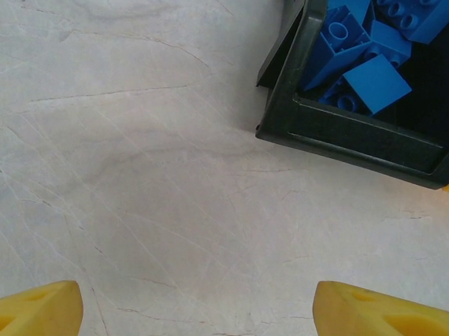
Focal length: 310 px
For the fingers to line up with the black bin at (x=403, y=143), the hand should shift 11.7 cm to the right.
The gripper, to aim squarely at the black bin, must move in the image up.
